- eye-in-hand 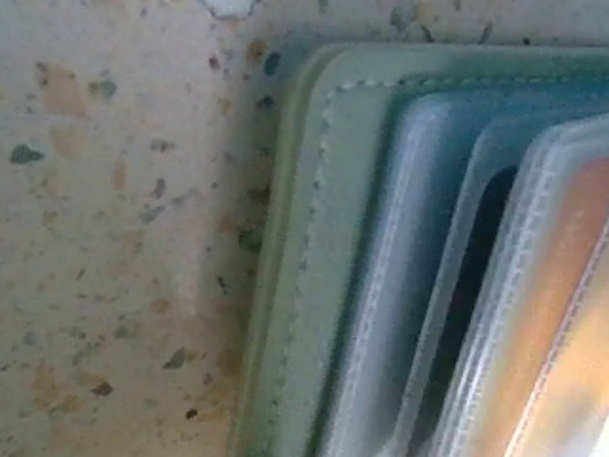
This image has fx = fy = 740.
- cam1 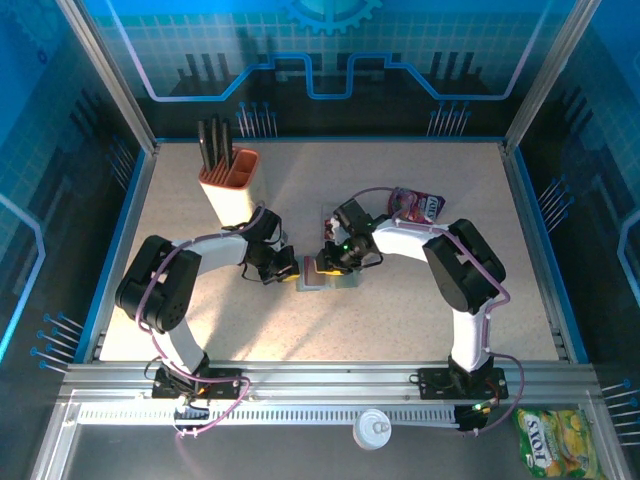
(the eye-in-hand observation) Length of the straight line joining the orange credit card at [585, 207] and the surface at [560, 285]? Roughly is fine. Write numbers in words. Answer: eleven millimetres
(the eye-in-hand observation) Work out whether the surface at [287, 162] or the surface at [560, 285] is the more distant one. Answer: the surface at [560, 285]
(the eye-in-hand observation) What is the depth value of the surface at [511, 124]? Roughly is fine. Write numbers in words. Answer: eighty-one millimetres
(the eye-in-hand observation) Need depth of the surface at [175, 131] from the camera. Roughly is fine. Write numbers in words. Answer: sixty-nine millimetres
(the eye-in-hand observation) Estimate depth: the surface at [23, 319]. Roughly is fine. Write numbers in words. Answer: sixty-eight millimetres
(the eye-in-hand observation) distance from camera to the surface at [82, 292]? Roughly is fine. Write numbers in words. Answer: seventy millimetres
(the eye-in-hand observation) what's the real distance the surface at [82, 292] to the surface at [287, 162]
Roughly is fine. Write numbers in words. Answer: twenty-four millimetres
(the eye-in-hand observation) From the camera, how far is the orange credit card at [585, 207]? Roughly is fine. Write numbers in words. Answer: ninety-three millimetres
